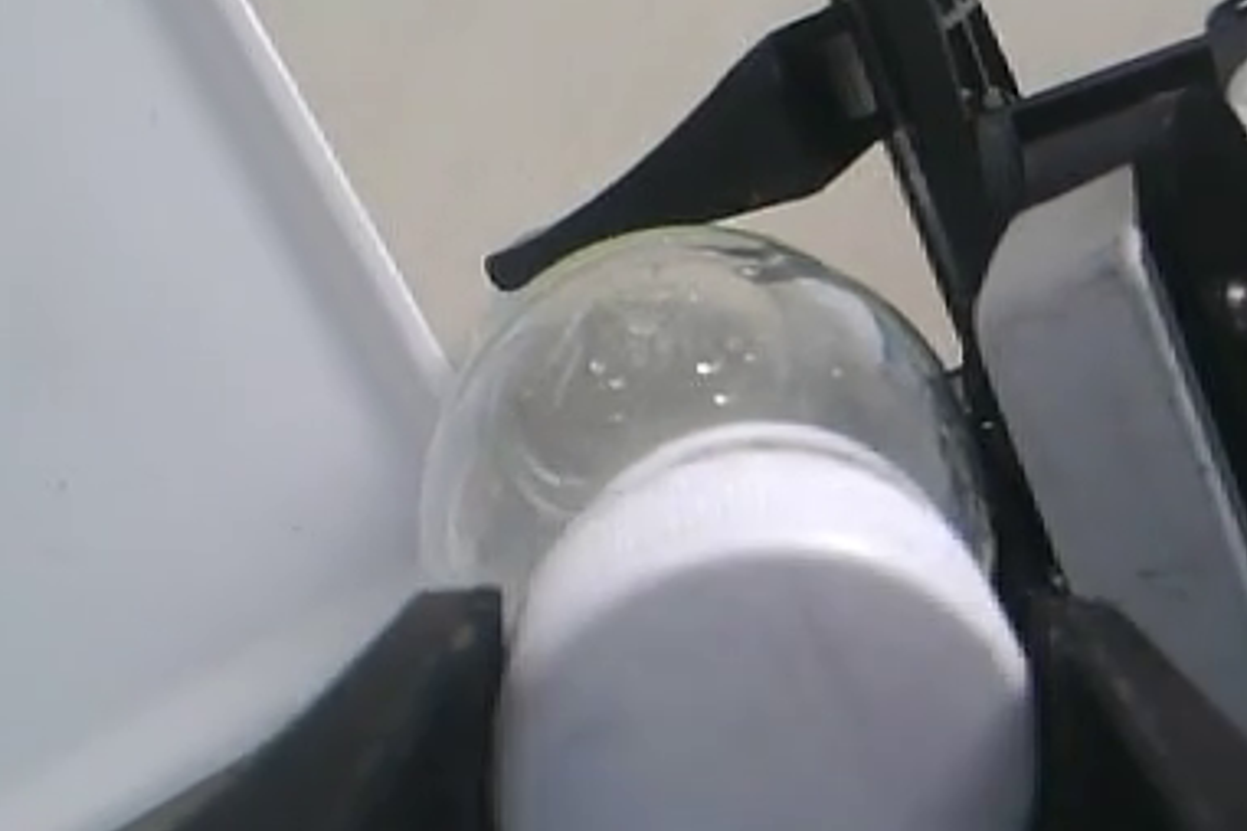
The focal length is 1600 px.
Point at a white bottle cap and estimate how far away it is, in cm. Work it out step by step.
Pixel: (764, 711)
Opposite edges: (502, 727), (1029, 727)
Apparent size = 1029 - 502 = 527 px
True size ≈ 3.5 cm
Distance from the camera = focal length * true size / apparent size = 1600 * 3.5 / 527 = 10.6 cm
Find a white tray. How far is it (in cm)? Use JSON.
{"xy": [83, 368], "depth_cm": 35.1}
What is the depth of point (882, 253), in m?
0.367
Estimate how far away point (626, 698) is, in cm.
10.4
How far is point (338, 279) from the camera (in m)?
0.356
